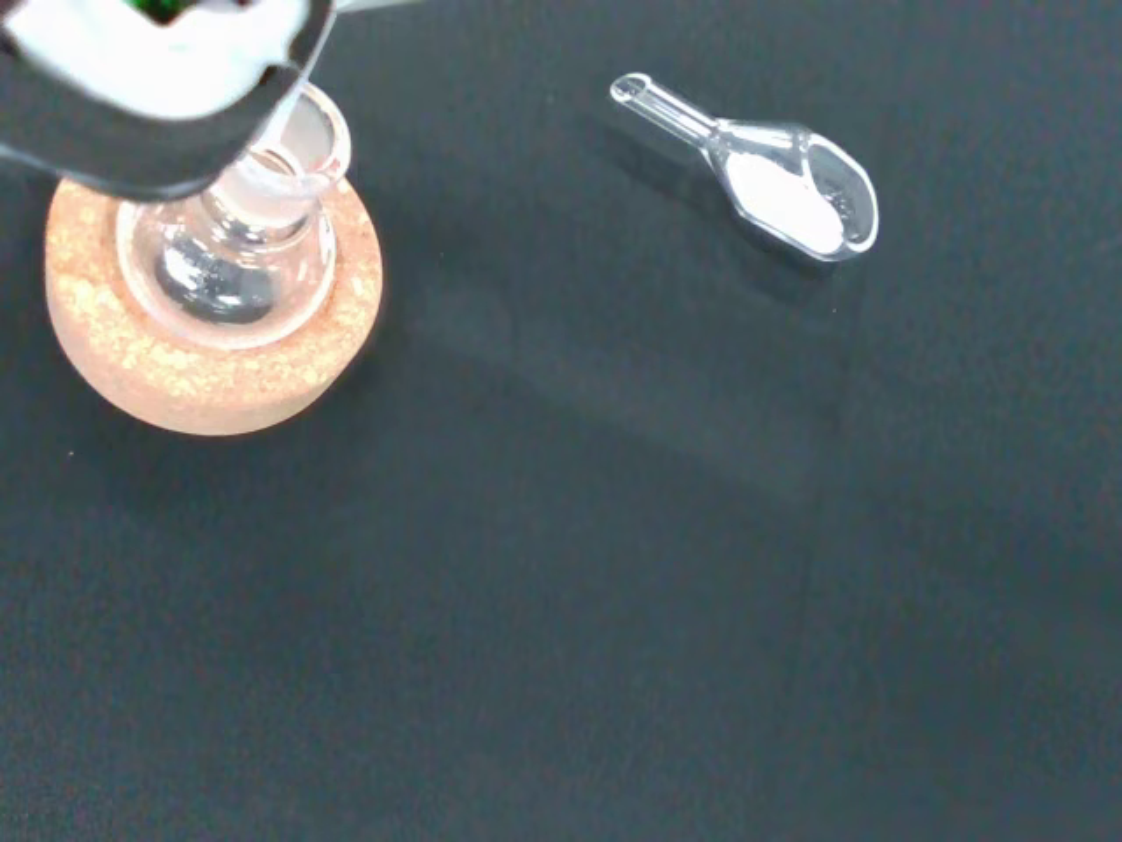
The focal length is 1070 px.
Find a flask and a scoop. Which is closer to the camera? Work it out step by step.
Flask: pixel (227, 248), depth ≈ 24.4 cm
Scoop: pixel (772, 171), depth ≈ 37.0 cm
Compare the depths: 24.4 < 37.0
Answer: flask
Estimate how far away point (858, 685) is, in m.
0.348
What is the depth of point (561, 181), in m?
0.345
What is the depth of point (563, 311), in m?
0.334
